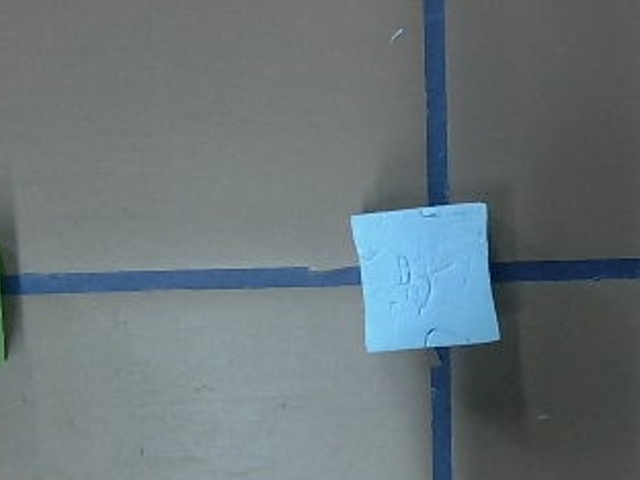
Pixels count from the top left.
The depth of the spot at x=76, y=224 is 0.48 metres.
Measured in 3D, the distance from the spot at x=294, y=17 to the spot at x=76, y=224 is 0.15 metres.
As the crow flies, the spot at x=368, y=259 to the spot at x=124, y=142 is 0.14 metres.
The spot at x=298, y=3 and the spot at x=142, y=468 sit about 0.24 metres from each other.
The z-distance from the camera to the spot at x=368, y=259 is 0.41 metres.
The spot at x=298, y=3 appears at a camera distance of 0.47 metres.
